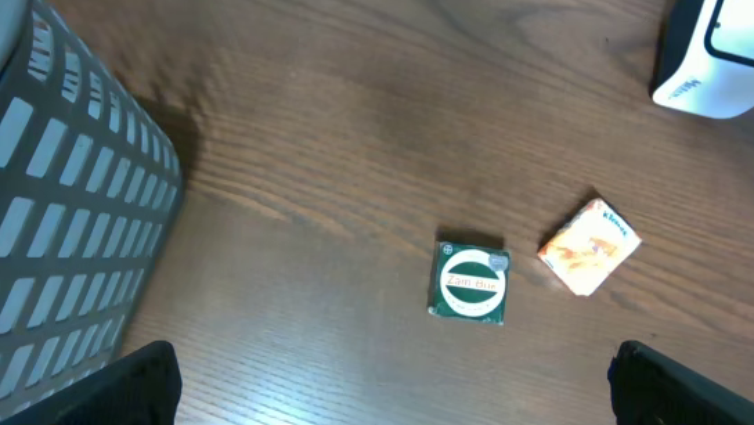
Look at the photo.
Viewing this image upside down (turned, not mirrored), which side of the orange packet @ [588, 247] is the green round-logo sachet @ [472, 281] on, left or right? -> right
Is the x-value of the orange packet @ [588, 247] larger than that of the green round-logo sachet @ [472, 281] in the image? -> yes
